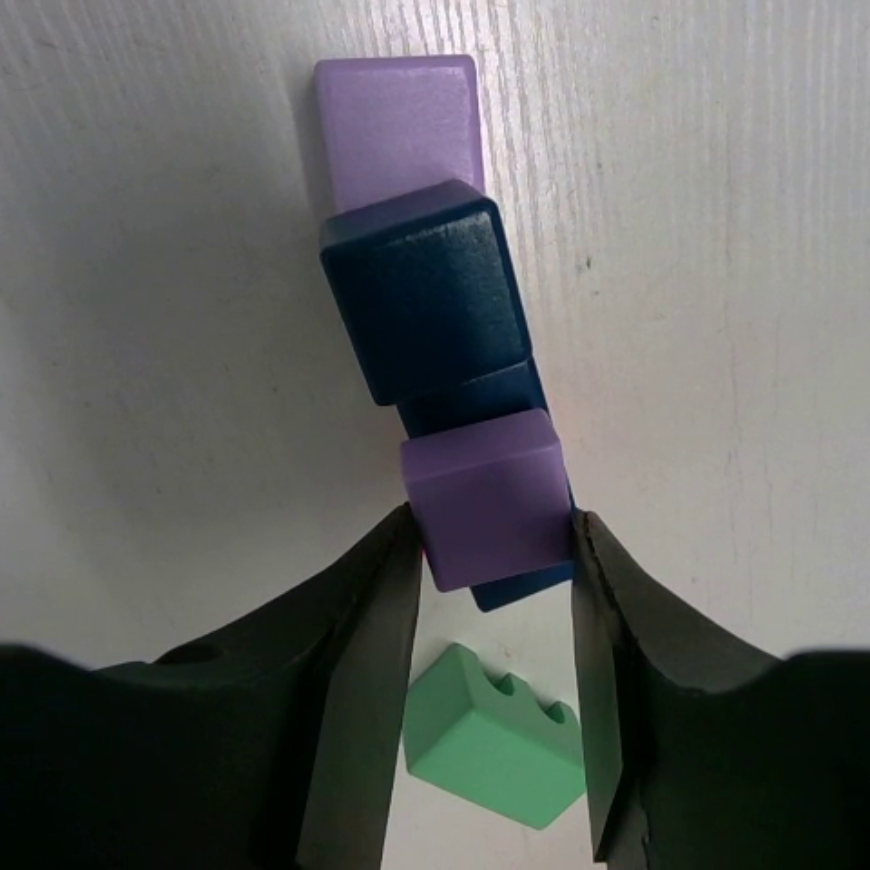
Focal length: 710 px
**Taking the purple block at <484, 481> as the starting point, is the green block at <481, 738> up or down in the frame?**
down

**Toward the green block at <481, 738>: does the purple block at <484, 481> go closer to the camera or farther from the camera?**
farther

